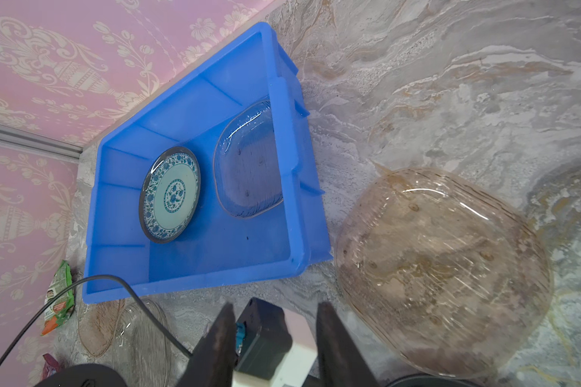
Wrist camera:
Should a centred tool travel away from or towards the right side of the frame to grab the teal patterned plate @ (x=170, y=189)? -> away from
Which side of the teal patterned plate @ (x=170, y=189) would you tap to send it away from the middle of the picture, left or right? -> right
